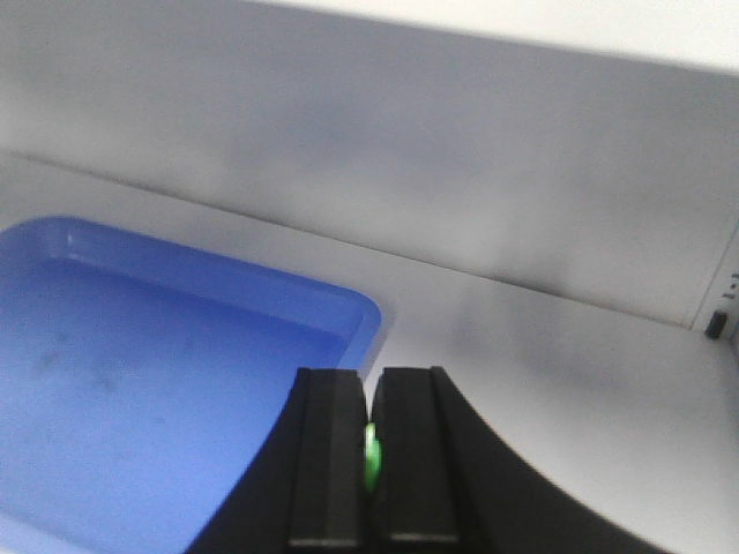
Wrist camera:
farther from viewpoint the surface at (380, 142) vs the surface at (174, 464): surface at (380, 142)
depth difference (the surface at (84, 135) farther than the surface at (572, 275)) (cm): 11.9
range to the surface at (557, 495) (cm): 7.6
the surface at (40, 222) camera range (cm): 49.6
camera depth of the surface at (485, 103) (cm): 49.2
